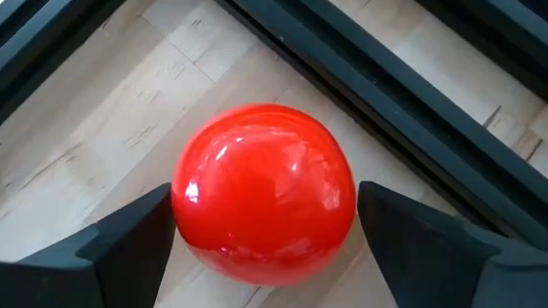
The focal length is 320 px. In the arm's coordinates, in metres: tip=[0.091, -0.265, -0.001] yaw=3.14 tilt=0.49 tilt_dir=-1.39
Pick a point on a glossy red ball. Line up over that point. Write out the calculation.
Glossy red ball: pixel (262, 192)
Going straight down, the gripper lands at: (271, 196)
Gap right in the image ≈ -0.003 m
Gap up in the image ≈ 0.002 m
Image right, in the arm's axes = (cos(yaw), sin(yaw)) = (cos(3.14), sin(3.14)) = (-1.000, 0.002)
Image up, in the arm's axes = (-sin(yaw), cos(yaw)) = (-0.002, -1.000)
Move = gap right × image right + gap up × image up = -0.003 × (-1.000, 0.002) + 0.002 × (-0.002, -1.000) = (0.003, -0.002) m
Goal = tip + move = (0.091, -0.265) + (0.003, -0.002) = (0.094, -0.267) m
Distance to move = √(0.003² + (-0.002)²) = 0.004 m
Already lined up (within 0.02 m)? 0.004 < 0.02, so yes
